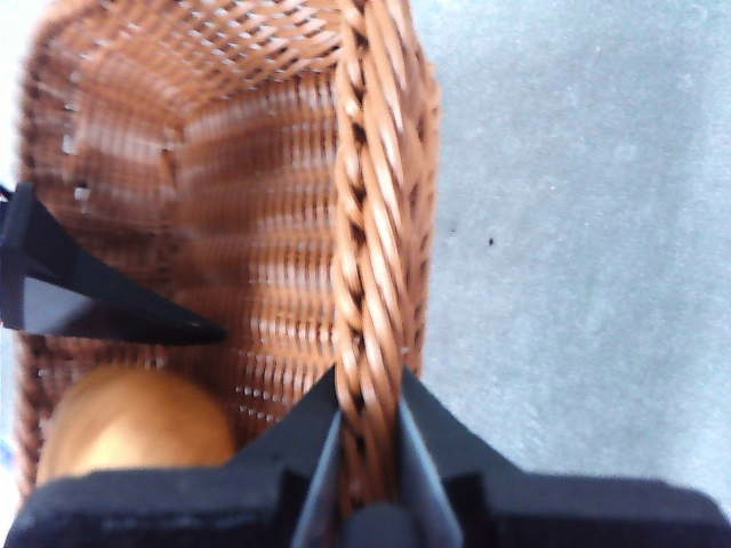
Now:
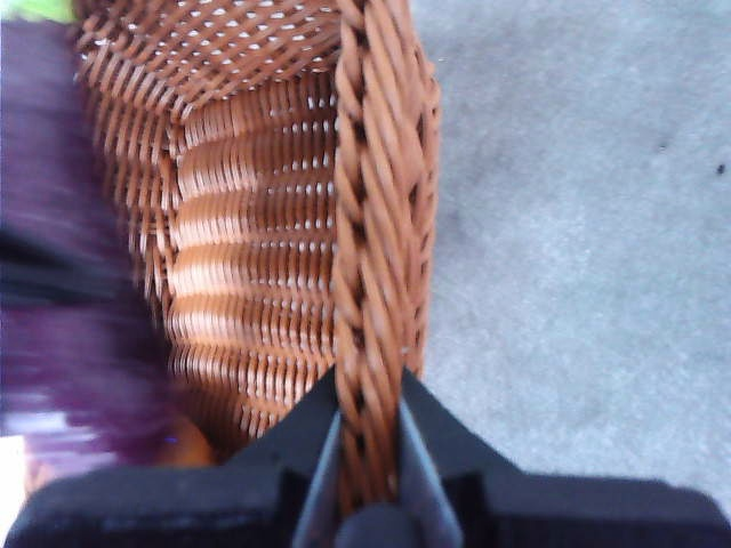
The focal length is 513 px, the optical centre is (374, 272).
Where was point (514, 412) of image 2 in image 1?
hidden
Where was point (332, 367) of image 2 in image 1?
moved
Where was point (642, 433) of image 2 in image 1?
hidden
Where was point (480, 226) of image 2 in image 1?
hidden
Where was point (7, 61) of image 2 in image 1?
out of view
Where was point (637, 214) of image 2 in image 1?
[445, 279]
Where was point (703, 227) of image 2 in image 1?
[487, 283]
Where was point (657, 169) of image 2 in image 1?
[452, 247]
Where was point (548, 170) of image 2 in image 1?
hidden
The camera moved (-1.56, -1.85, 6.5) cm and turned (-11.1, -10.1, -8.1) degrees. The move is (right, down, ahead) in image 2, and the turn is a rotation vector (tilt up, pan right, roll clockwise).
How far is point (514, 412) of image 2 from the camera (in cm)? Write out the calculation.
In image 1: hidden, so can't triangulate
Depth ≈ 24.3 cm
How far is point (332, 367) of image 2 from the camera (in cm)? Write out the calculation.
In image 1: it moved, so can't triangulate
Depth ≈ 12.6 cm
